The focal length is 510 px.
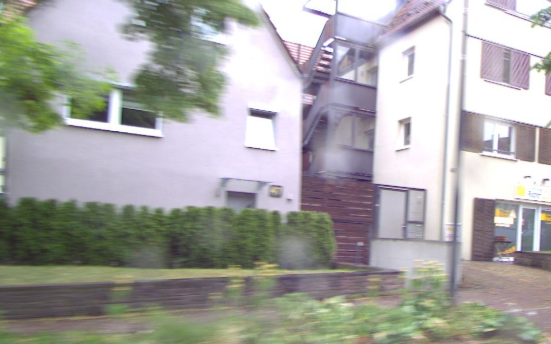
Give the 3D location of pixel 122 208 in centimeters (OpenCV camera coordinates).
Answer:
(-339, 82, 1200)

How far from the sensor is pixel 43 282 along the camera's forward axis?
7.37 metres

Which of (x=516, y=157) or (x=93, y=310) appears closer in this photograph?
(x=93, y=310)

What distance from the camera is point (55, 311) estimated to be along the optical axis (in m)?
7.42

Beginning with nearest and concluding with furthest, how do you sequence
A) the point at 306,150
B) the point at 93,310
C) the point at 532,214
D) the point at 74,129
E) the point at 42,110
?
the point at 93,310 < the point at 42,110 < the point at 74,129 < the point at 532,214 < the point at 306,150

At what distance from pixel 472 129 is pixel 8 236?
14.3m

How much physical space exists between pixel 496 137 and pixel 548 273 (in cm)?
892

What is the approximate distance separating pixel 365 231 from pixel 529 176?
7328 mm

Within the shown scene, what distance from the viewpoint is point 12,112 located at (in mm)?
11624

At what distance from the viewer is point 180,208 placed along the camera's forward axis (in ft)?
39.2

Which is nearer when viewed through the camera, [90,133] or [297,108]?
[90,133]

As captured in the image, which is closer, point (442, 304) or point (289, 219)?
point (442, 304)

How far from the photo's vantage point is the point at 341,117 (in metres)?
24.2

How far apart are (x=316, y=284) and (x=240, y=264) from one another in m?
2.97

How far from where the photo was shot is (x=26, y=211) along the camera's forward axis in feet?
37.4

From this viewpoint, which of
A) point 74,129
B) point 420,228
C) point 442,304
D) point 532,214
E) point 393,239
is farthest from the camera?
point 532,214

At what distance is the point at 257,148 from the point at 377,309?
928 cm

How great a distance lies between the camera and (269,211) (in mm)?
11980

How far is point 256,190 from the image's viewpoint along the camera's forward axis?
14.6m

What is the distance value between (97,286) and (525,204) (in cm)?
1634

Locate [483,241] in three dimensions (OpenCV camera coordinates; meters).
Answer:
(7.49, 2.36, 17.29)

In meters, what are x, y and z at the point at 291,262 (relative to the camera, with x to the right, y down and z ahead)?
(0.38, 2.05, 11.83)

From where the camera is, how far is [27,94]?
10.3m
